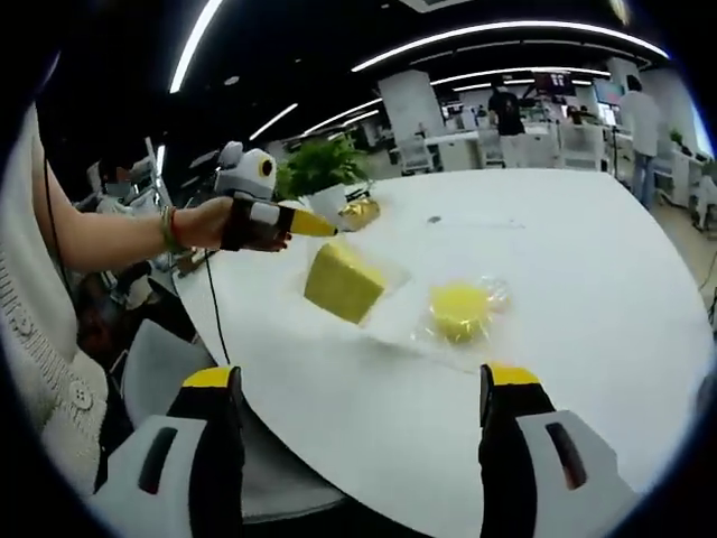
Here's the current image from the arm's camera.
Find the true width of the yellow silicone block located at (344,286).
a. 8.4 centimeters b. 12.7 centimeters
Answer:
a
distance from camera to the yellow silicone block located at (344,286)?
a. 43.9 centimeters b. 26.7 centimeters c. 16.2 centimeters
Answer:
b
